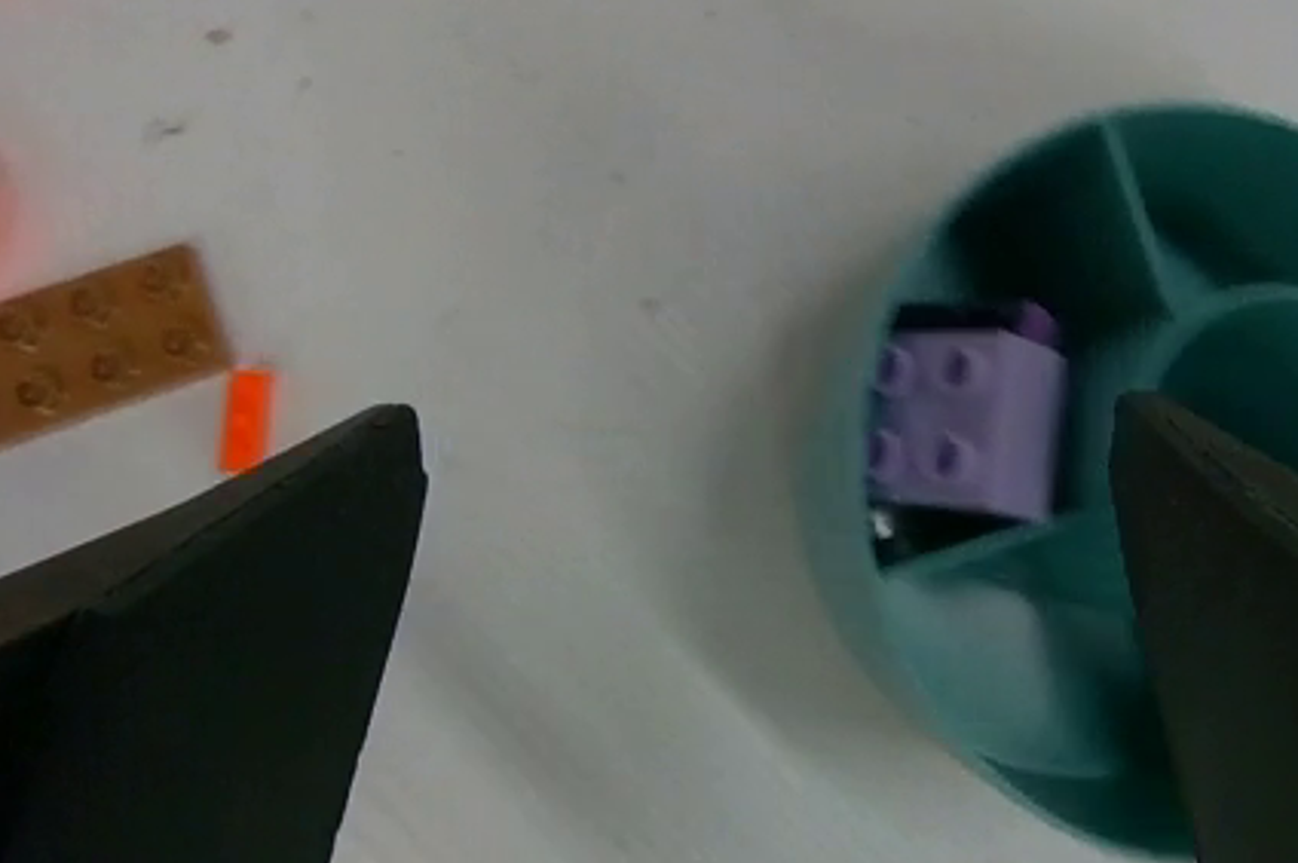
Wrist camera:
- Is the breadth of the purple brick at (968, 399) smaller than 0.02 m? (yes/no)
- no
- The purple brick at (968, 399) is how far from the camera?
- 0.22 m
